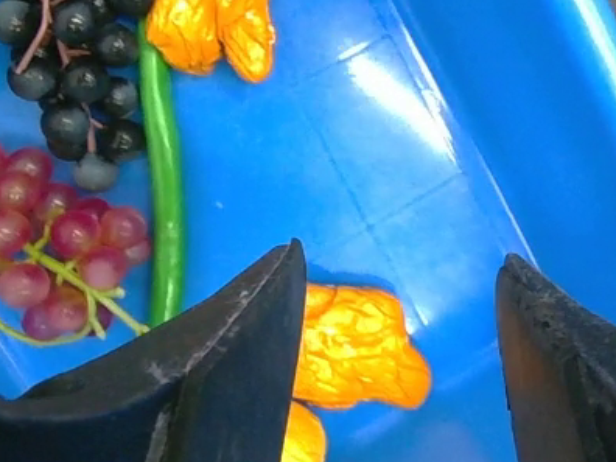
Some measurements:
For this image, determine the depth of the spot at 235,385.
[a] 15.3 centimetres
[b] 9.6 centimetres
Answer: [b]
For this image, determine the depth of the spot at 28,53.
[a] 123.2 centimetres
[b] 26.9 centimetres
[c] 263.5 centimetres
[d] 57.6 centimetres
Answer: [b]
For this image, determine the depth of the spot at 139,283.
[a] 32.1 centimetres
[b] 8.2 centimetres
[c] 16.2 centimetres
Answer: [a]
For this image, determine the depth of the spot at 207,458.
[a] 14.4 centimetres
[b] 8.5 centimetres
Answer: [b]
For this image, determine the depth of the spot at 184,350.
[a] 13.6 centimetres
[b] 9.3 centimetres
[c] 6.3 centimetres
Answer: [b]
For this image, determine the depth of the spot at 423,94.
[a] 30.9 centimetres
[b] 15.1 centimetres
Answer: [a]
